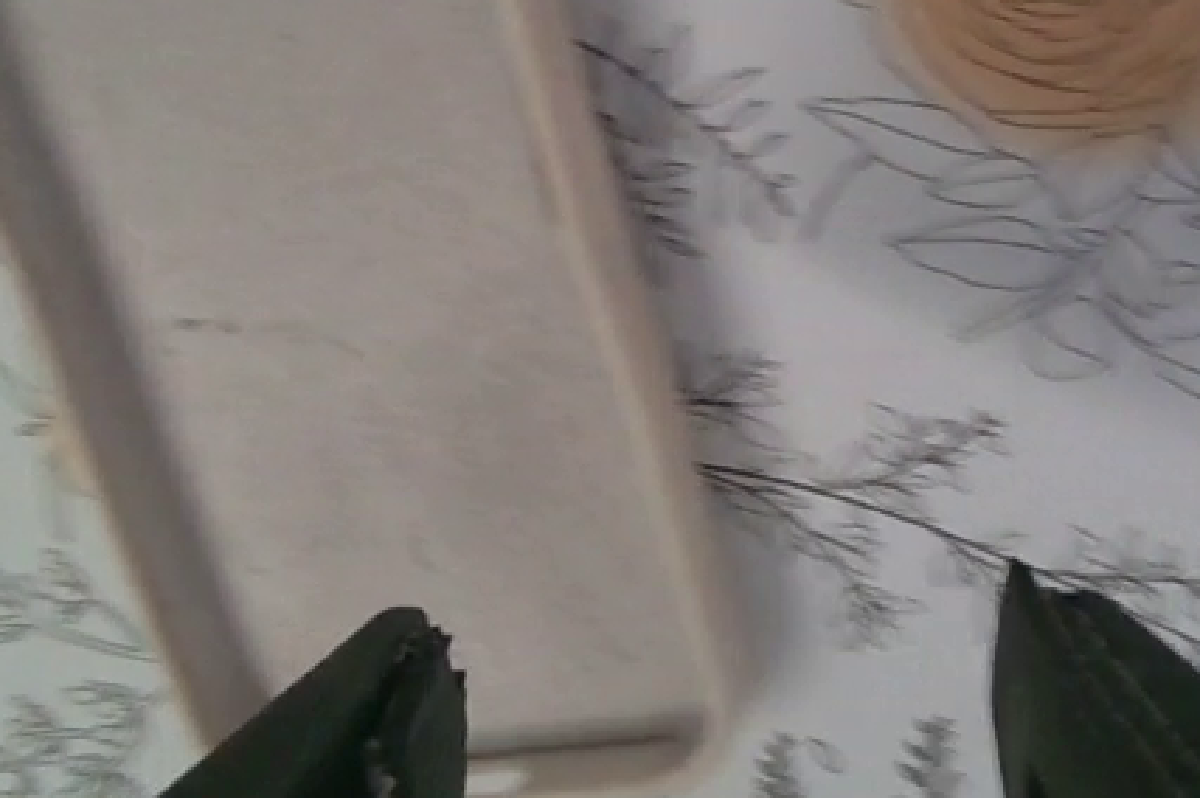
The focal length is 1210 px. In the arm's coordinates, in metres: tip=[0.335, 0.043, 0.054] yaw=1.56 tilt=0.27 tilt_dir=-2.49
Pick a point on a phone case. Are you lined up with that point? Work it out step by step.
Phone case: pixel (243, 37)
Going straight down, the gripper lands at: (820, 441)
Error right in the picture ~ -0.067 m
Error up in the picture ~ 0.047 m
Picture right, in the arm's axes = (cos(yaw), sin(yaw)) = (cos(1.56), sin(1.56)) = (0.011, 1.000)
Picture up, in the arm's axes = (-sin(yaw), cos(yaw)) = (-1.000, 0.011)
Move = error right * picture right + error up * picture up = -0.067 * (0.011, 1.000) + 0.047 * (-1.000, 0.011) = (-0.048, -0.066) m
New position = tip + move = (0.335, 0.043) + (-0.048, -0.066) = (0.287, -0.023) m
Length of the move = sqrt((-0.048)**2 + (-0.066)**2) = 0.082 m
Lined up (within 0.02 m)? 0.082 >= 0.02, so no
